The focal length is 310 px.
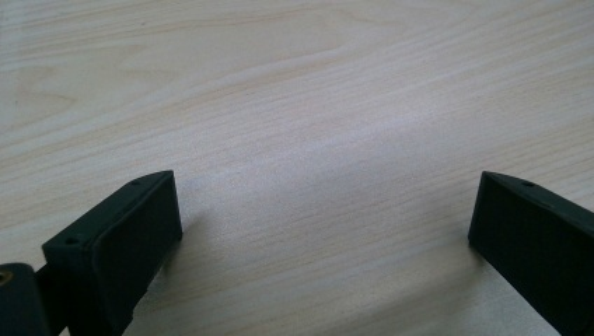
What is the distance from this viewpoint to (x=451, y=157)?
0.110 metres

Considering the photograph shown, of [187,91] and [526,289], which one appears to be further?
[187,91]

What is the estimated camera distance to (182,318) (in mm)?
88

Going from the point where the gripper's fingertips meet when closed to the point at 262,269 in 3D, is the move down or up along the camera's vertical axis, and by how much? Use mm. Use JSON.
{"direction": "down", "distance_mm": 24}

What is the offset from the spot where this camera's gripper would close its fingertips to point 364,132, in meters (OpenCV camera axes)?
(0.016, -0.021, 0.001)

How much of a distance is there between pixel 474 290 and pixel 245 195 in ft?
0.253

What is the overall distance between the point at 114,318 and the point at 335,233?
6.3 cm

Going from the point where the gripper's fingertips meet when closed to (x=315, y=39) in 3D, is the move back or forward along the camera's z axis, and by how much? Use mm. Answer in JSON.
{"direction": "forward", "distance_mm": 22}

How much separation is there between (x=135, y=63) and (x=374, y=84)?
0.336 ft

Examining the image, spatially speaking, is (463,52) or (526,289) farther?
(463,52)

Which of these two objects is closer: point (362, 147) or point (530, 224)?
point (530, 224)

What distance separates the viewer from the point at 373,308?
3.49 inches

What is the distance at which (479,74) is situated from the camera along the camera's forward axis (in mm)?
126

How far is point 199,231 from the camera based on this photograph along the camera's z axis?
3.89 inches

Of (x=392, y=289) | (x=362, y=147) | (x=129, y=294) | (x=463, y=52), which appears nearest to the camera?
(x=129, y=294)

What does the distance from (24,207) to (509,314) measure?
6.22 inches

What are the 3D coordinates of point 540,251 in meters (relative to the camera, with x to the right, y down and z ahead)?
(0.053, 0.018, 0.066)

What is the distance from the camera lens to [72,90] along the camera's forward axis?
12.4 centimetres

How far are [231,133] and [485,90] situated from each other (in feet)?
0.338

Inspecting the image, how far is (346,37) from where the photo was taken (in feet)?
0.447

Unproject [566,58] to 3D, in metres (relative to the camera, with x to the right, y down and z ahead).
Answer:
(0.116, -0.047, 0.130)

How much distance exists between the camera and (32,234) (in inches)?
3.89

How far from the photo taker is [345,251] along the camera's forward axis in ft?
0.314

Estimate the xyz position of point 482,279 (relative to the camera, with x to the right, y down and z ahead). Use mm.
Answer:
(56, 34, 92)

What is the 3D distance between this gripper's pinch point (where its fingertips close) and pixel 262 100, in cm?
4.2

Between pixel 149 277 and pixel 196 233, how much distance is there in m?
0.027

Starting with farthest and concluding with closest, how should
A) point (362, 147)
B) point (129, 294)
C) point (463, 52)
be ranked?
point (463, 52) → point (362, 147) → point (129, 294)
